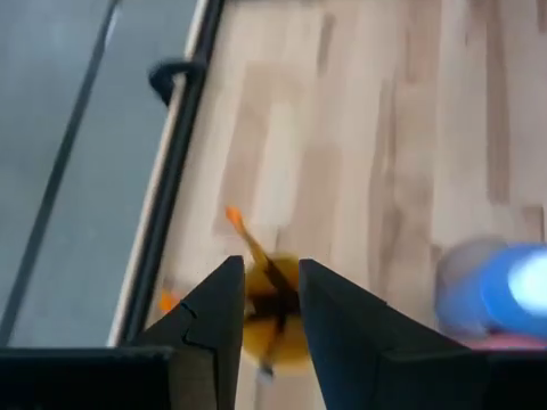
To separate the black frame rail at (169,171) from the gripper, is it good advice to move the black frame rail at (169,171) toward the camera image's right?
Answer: No
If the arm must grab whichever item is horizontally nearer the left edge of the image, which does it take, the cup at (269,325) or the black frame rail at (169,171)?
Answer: The black frame rail
